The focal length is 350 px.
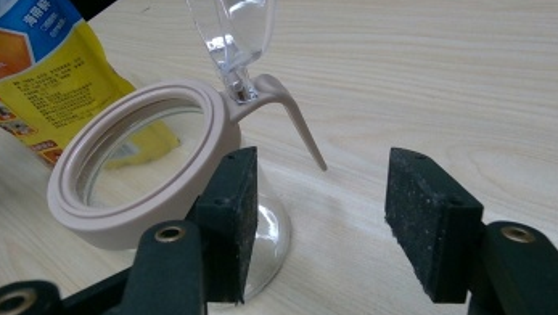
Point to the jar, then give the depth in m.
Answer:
(147, 169), 0.282 m

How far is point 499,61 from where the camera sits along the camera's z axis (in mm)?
238

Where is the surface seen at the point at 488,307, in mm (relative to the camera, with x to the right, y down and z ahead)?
(41, 30, 67)

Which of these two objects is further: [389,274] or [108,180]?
[108,180]

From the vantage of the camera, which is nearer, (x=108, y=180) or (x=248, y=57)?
(x=248, y=57)

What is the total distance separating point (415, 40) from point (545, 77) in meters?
0.10

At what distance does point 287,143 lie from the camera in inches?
9.90

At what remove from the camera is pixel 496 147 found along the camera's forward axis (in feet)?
0.65

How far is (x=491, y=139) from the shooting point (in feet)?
0.66

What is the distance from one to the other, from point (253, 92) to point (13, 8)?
0.542ft

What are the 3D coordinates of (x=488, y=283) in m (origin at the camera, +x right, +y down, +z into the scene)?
(0.041, 0.025, 0.066)

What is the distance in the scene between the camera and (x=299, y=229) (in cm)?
20.5

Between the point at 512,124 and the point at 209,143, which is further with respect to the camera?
the point at 512,124

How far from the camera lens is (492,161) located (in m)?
0.19

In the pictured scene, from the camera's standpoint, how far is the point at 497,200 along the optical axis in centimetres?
17.8

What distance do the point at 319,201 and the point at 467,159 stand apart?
90 mm

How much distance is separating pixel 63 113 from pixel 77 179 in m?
0.12

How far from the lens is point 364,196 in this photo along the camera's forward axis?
8.04 inches
